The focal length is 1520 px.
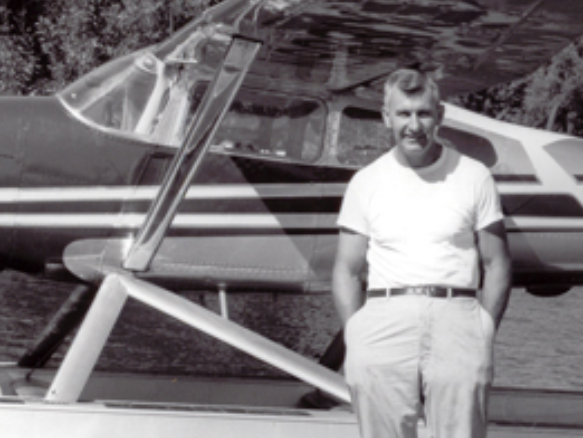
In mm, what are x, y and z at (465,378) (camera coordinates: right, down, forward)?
(536, 492, 4649)

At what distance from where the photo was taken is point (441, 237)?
4.73 meters

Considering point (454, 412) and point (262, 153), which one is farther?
point (262, 153)

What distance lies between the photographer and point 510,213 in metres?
8.47

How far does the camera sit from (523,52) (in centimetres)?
818

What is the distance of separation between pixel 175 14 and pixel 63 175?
21.9m

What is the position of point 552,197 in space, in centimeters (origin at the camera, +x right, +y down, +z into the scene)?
(147, -12, 849)

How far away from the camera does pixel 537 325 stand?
55.4 feet

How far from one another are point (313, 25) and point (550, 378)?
6.02 meters

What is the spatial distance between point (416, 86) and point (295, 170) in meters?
3.57

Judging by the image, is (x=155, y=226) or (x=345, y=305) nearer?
(x=345, y=305)

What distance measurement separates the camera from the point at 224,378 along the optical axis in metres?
8.92

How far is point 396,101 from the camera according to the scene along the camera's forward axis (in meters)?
4.76

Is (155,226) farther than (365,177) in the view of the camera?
Yes

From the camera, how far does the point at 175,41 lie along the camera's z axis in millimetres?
7900

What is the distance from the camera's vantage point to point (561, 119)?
50935 millimetres

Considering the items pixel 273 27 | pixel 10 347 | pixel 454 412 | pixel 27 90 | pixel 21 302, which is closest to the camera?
pixel 454 412

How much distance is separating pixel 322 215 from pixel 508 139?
3.86 feet

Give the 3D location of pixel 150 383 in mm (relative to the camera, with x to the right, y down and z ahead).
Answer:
(-811, 950, 8865)

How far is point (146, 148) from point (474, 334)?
3680 mm

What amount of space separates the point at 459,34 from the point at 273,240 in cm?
149

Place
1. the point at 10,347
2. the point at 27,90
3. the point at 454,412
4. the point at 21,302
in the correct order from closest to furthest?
1. the point at 454,412
2. the point at 10,347
3. the point at 21,302
4. the point at 27,90

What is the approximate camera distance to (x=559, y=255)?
853cm
